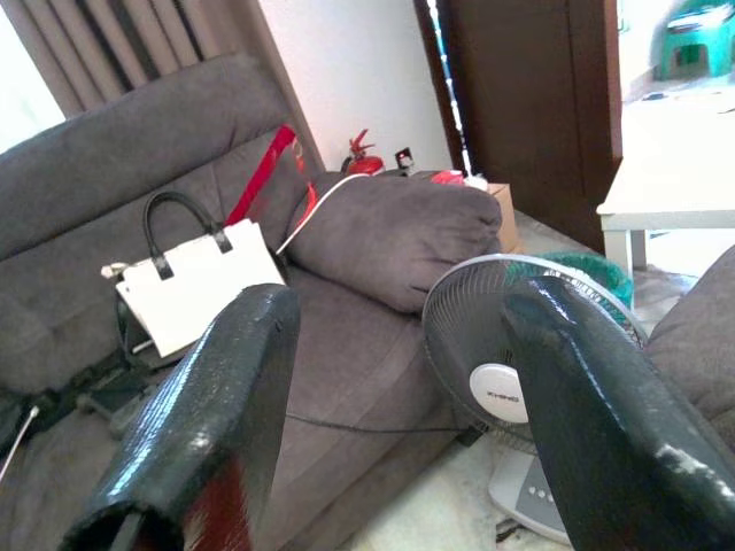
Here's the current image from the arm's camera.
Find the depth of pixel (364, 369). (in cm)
Depth: 79.7 centimetres.
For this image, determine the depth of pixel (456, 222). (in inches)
Around 32.6 inches.
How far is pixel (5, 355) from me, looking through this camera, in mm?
It's roughly 923 millimetres from the lens.
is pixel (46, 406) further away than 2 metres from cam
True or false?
False.
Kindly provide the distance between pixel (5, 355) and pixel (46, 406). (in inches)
About 5.7 inches apart.
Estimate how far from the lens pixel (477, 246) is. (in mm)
I'd say 832 millimetres.
